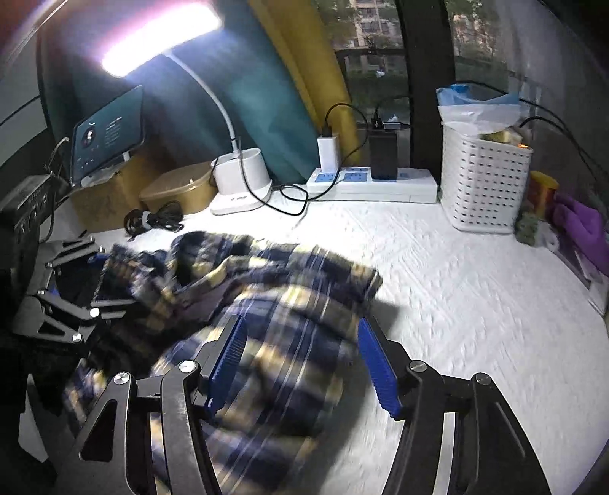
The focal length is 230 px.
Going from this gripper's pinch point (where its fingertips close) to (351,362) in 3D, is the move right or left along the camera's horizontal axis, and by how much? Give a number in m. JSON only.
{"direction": "right", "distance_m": 0.034}

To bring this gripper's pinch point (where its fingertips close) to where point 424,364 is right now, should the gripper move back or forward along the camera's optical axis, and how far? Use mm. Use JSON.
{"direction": "back", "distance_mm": 56}

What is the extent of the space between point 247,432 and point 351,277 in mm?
127

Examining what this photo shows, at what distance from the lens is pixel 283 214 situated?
0.320 metres

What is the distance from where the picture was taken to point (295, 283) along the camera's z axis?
14.9 cm

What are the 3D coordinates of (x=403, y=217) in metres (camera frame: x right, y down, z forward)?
(0.125, -0.051, 0.268)

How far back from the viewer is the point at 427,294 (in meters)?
0.181

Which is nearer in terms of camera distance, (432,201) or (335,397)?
(335,397)

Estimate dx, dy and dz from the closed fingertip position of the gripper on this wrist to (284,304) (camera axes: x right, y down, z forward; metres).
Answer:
(-0.012, -0.010, 0.009)

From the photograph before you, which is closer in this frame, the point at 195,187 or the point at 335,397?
the point at 335,397

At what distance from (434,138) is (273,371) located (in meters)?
0.365

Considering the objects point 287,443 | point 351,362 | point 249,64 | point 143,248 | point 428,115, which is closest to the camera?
point 287,443

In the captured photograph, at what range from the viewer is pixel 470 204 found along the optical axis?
0.674 feet

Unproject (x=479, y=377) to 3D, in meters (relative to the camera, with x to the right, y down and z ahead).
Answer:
(0.066, 0.045, 0.060)

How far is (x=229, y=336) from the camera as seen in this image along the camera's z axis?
94 mm

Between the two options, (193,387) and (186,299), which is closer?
(193,387)

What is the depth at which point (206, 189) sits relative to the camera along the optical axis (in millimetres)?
368

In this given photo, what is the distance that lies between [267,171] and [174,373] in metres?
0.362

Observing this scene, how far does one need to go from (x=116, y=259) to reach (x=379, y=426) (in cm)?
22.0

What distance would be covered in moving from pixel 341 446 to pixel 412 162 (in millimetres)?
384

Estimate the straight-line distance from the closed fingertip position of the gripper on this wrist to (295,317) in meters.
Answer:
0.007

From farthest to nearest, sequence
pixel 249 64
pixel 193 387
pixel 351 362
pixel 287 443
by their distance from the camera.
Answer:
1. pixel 249 64
2. pixel 351 362
3. pixel 287 443
4. pixel 193 387

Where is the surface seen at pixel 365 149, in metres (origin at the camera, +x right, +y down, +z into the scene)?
(0.097, -0.168, 0.322)

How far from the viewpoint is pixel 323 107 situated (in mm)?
284

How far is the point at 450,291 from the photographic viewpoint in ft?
0.580

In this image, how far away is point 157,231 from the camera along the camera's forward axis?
35.5 cm

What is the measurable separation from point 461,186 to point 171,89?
46.7 cm
